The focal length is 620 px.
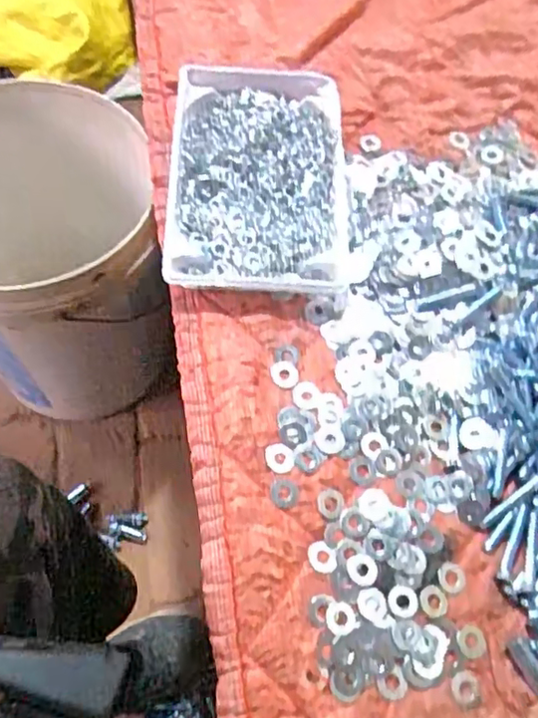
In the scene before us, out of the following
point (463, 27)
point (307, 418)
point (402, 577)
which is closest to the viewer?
point (402, 577)

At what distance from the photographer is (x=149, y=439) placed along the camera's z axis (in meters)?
0.94

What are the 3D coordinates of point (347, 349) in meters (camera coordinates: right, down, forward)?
(0.066, -0.007, 0.517)

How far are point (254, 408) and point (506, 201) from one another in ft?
0.97

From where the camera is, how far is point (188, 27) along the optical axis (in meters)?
0.64

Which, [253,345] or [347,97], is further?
[347,97]

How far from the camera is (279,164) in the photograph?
574 mm

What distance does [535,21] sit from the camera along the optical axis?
681 mm

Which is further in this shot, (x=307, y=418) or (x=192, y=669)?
(x=192, y=669)

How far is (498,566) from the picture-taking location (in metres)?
0.44

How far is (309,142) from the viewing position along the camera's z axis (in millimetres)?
579

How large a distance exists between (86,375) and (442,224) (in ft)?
1.65

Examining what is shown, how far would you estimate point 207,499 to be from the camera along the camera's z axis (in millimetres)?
455

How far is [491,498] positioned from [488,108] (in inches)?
15.79

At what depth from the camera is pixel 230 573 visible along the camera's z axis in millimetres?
428

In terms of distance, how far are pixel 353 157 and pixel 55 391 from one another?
49.4 cm

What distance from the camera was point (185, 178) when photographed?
0.56 meters

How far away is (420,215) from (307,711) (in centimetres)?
40.9

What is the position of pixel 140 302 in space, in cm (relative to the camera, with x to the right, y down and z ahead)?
(-14.6, -6.3, 72.3)

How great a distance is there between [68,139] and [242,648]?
0.64m

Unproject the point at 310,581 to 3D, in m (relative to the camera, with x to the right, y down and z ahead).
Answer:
(0.030, 0.158, 0.430)

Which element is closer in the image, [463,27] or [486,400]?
[486,400]

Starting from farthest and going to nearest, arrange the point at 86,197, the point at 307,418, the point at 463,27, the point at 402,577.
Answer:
the point at 86,197, the point at 463,27, the point at 307,418, the point at 402,577
